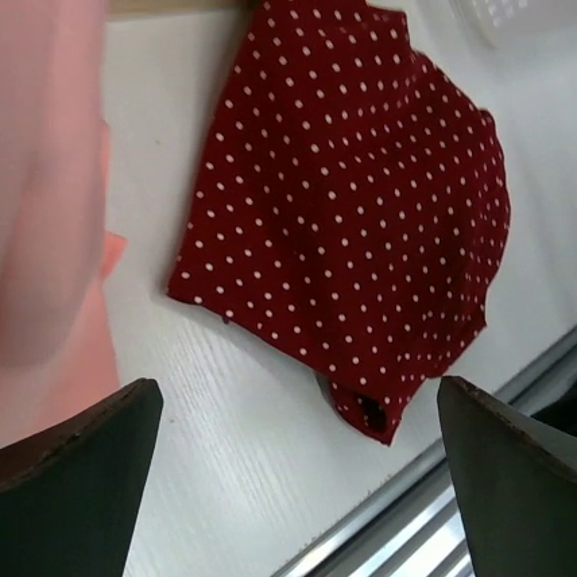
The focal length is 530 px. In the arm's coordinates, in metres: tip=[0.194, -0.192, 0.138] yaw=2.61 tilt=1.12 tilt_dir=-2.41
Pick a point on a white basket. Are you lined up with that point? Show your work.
White basket: pixel (504, 20)
Going straight down, the gripper lands at: (155, 391)
Gap right in the picture: about 0.252 m
Gap up in the picture: about 0.285 m
Picture right, in the arm's axes = (cos(yaw), sin(yaw)) = (cos(2.61), sin(2.61)) = (-0.862, 0.507)
Picture up, in the arm's axes = (-sin(yaw), cos(yaw)) = (-0.507, -0.862)
Move = gap right * picture right + gap up * picture up = 0.252 * (-0.862, 0.507) + 0.285 * (-0.507, -0.862) = (-0.362, -0.118) m
Target = tip + move = (0.194, -0.192) + (-0.362, -0.118) = (-0.168, -0.310) m
Length of the move = sqrt((-0.362)^2 + (-0.118)^2) = 0.381 m
Lined up (within 0.02 m)? 0.381 >= 0.02, so no
